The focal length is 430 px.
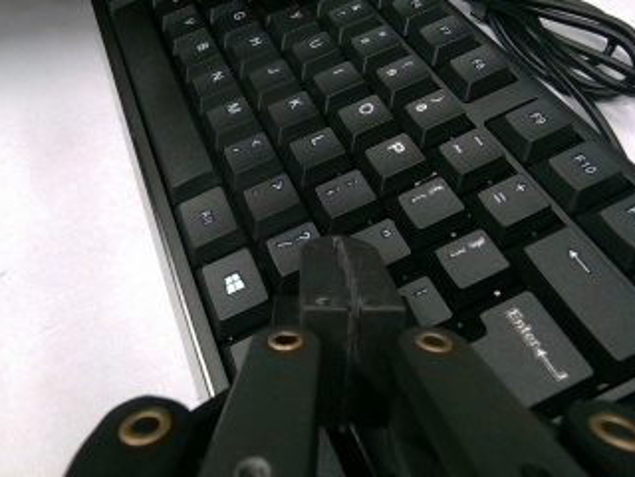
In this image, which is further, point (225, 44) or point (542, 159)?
point (225, 44)

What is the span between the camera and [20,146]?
175 millimetres

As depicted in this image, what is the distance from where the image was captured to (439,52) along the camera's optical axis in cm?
14.7

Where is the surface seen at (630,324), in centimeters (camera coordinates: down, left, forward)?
(1.9, -6.9, 9.9)

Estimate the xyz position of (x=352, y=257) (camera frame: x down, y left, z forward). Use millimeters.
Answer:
(4, -7, 83)

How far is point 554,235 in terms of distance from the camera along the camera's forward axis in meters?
0.111

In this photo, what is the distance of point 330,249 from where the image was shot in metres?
0.087

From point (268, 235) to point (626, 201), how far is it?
0.303 ft

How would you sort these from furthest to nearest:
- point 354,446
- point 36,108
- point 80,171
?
point 36,108
point 80,171
point 354,446

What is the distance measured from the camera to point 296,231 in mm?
120

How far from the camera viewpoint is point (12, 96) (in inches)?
7.50

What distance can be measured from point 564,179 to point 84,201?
158mm

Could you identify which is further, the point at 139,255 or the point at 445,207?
the point at 139,255

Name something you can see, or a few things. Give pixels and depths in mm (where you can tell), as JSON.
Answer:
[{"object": "keyboard", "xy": [387, 130], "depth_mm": 136}, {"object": "cable", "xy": [590, 52]}]

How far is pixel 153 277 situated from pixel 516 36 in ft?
0.527

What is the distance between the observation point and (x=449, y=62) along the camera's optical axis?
0.143 m

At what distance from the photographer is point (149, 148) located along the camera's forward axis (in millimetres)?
147

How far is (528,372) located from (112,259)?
0.127m
